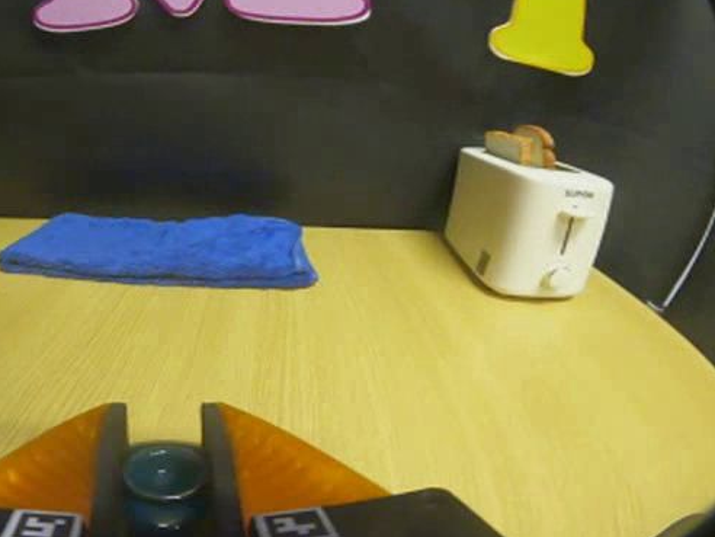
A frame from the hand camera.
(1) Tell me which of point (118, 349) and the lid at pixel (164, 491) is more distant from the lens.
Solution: point (118, 349)
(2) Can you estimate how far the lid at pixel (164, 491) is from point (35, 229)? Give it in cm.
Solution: roughly 60.3 centimeters
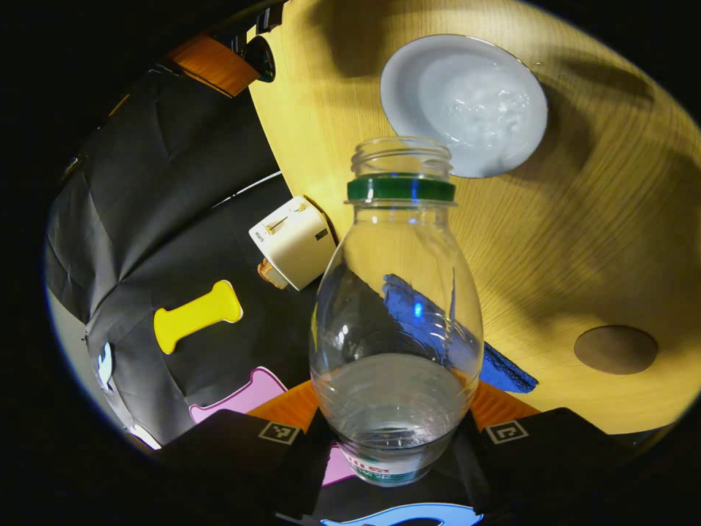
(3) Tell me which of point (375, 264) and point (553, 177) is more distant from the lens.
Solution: point (553, 177)
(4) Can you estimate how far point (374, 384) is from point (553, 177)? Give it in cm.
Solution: roughly 16.4 centimeters
